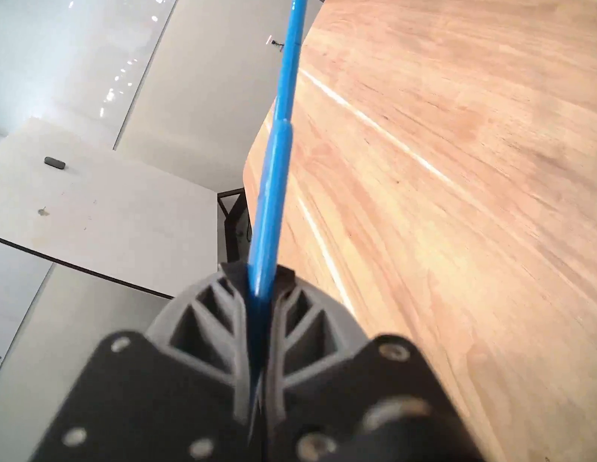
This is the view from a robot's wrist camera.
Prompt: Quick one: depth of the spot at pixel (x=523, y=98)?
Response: 286 millimetres.

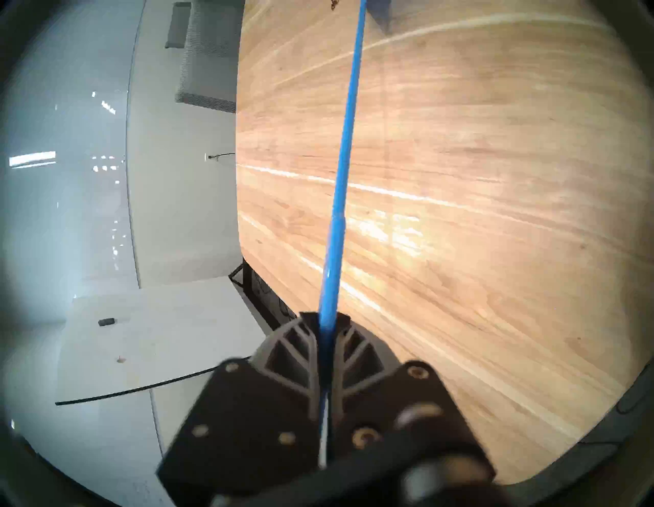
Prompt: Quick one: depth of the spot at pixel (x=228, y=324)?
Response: 1943 millimetres.

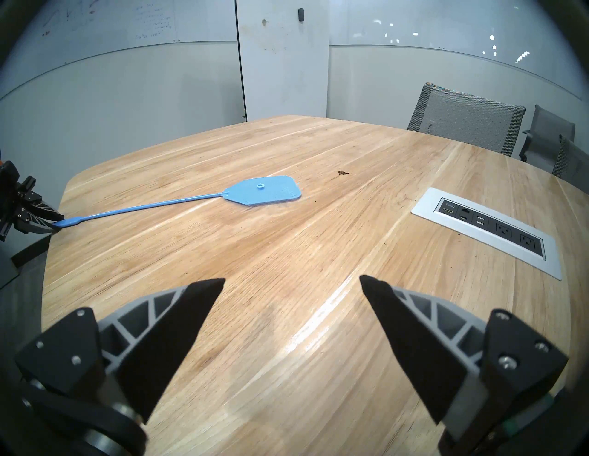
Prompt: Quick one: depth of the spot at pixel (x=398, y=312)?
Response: 77 millimetres.

